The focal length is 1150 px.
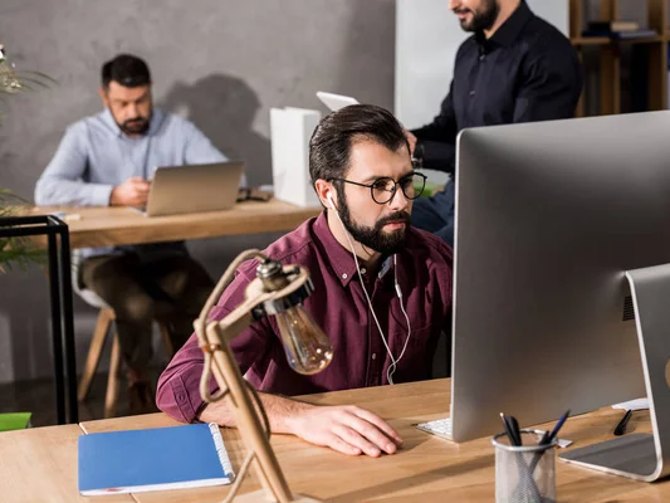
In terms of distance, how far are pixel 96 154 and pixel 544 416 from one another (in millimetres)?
3300

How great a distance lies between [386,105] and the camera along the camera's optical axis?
5377 millimetres

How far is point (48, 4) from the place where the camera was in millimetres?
4743

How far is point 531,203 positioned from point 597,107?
435 centimetres

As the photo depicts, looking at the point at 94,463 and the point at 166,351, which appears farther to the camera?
the point at 166,351

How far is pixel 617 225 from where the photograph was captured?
1508 millimetres

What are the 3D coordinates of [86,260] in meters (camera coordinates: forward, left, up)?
(4.40, 0.95, -0.04)

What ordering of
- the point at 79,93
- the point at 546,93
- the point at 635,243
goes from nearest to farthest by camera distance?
the point at 635,243 < the point at 546,93 < the point at 79,93

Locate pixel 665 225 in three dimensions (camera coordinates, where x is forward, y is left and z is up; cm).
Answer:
(156, -45, 4)

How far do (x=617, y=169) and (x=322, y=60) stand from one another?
3815 mm

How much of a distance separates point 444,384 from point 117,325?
2557 millimetres

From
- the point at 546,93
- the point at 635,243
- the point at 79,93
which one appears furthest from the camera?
the point at 79,93

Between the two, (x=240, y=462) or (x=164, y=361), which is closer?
(x=240, y=462)

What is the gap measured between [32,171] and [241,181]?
0.91m

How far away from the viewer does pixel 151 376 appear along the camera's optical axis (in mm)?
4801

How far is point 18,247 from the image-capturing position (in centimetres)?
348

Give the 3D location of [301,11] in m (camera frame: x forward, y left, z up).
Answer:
(5.13, 0.15, 1.07)

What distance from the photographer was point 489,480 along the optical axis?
61.2 inches

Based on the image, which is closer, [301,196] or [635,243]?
[635,243]

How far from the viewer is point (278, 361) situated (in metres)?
2.06

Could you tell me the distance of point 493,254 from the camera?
4.66 ft

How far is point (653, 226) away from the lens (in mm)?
1542

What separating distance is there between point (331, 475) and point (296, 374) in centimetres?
52
